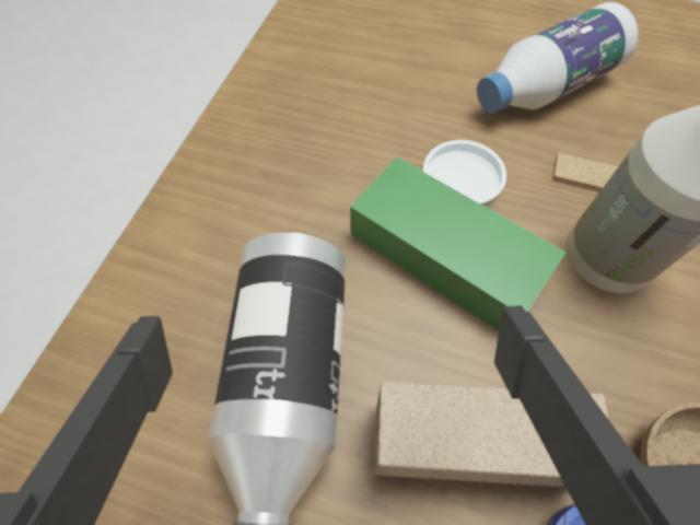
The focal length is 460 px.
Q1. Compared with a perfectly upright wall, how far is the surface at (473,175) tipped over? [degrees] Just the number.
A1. 90

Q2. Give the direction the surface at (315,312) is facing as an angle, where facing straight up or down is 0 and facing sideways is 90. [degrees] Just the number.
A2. 36

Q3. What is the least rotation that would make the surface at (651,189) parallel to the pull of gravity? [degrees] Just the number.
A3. 0

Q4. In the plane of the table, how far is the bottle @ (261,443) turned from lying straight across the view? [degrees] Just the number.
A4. 87

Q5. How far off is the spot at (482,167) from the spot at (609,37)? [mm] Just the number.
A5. 155

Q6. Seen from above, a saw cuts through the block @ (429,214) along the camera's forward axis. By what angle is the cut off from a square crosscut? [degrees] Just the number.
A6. 38

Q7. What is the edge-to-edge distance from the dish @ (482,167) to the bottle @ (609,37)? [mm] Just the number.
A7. 34

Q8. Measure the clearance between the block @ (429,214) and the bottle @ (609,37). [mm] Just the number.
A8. 103

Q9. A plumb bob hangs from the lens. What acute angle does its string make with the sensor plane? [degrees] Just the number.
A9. 61

